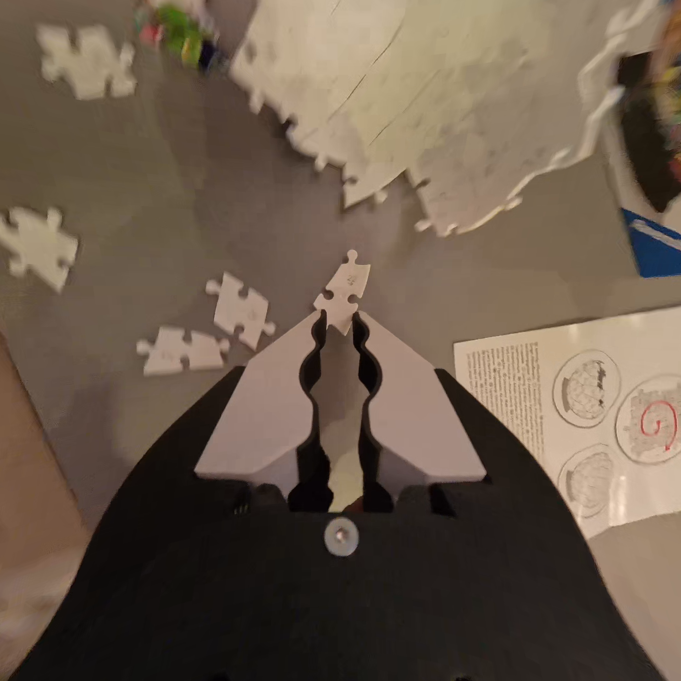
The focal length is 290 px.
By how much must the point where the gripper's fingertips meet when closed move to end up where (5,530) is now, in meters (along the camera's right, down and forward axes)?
(-0.194, 0.124, 0.012)

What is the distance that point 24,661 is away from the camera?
4.0cm

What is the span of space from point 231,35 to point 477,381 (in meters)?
0.229

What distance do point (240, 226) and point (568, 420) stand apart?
0.776 feet

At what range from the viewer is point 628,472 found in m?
0.200

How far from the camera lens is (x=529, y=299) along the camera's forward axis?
177 millimetres

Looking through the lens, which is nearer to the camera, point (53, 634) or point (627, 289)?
point (53, 634)

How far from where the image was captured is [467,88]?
13.3 cm

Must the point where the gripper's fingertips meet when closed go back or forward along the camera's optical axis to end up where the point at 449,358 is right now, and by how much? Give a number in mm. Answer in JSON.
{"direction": "forward", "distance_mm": 23}

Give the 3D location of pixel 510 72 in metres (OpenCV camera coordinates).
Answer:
(0.071, -0.112, 0.120)

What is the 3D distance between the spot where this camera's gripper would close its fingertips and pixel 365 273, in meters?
0.029

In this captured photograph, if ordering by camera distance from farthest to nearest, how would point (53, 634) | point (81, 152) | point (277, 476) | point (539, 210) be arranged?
point (539, 210), point (81, 152), point (277, 476), point (53, 634)

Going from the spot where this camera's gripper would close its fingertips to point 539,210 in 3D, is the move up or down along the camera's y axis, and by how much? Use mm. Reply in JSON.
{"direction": "up", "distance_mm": 63}

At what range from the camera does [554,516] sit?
0.186ft

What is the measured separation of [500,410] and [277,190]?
7.38 inches

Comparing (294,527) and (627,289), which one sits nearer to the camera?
(294,527)

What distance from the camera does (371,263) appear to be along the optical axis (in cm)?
16.3

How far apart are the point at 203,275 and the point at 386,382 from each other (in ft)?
0.391

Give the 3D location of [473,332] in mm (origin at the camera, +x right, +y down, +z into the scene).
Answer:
(82, -5, 176)

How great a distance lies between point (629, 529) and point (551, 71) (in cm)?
28.7

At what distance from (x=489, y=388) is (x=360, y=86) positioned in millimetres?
182

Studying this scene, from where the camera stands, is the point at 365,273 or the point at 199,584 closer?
the point at 199,584

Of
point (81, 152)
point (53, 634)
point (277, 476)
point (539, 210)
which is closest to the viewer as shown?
point (53, 634)

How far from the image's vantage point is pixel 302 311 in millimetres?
162

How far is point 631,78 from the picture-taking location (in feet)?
0.475

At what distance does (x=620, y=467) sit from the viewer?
19.8cm

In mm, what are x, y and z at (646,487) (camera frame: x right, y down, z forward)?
(218, 104, 203)
